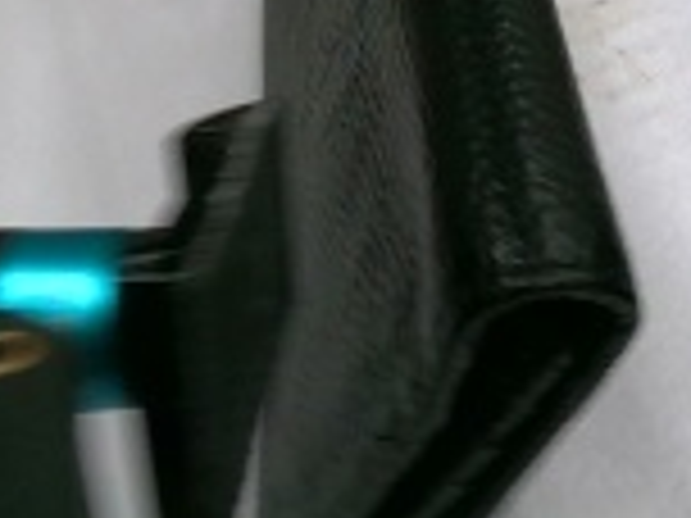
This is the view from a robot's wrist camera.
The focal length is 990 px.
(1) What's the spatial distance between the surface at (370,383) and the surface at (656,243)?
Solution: 114 mm
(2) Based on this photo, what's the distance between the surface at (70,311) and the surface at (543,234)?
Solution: 42 mm
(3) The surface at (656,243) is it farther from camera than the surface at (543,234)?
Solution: Yep
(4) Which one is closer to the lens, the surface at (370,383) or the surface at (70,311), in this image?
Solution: The surface at (70,311)
